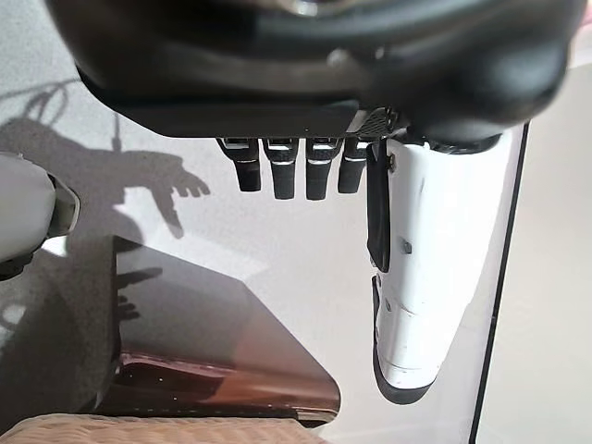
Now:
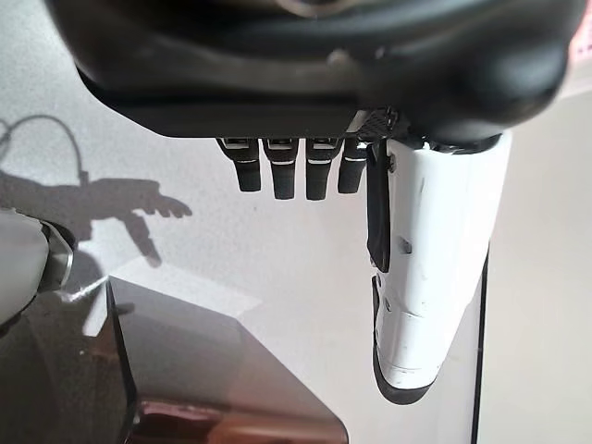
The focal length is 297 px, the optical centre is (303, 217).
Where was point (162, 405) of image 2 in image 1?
[144, 358]
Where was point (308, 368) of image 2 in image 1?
[317, 332]
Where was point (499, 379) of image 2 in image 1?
[513, 350]
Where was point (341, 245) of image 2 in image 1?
[353, 212]
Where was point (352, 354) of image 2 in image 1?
[362, 320]
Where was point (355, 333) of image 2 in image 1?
[366, 300]
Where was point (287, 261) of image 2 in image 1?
[296, 227]
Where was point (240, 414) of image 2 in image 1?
[229, 370]
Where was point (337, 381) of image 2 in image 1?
[346, 345]
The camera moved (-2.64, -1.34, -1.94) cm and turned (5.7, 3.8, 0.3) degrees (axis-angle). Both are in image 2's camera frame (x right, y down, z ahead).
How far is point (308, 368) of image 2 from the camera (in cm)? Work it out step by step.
Same point in image 1: (317, 332)
Lens distortion: small
Without the rotation = (317, 332) rotated by (-5.7, -3.8, -0.3) degrees = (298, 367)
Disparity in x = 298 - 308 = -10 px
Pixels from centre = 298 - 303 = -5 px
Depth = (focal length * move right - pixels from centre * move ahead) / disparity = (297 * (-2.64) - (-5) * (-1.94)) / (-10) = (-784.08 - 9.7) / (-10) = -793.78 / (-10) = 79.4 cm
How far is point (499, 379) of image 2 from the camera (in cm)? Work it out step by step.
Same point in image 1: (513, 350)
Lens distortion: small
Without the rotation = (513, 350) rotated by (-5.7, -3.8, -0.3) degrees = (495, 379)
Disparity in x = 495 - 499 = -4 px, too small to triangulate
Depth by eye ≈ 113.5 cm
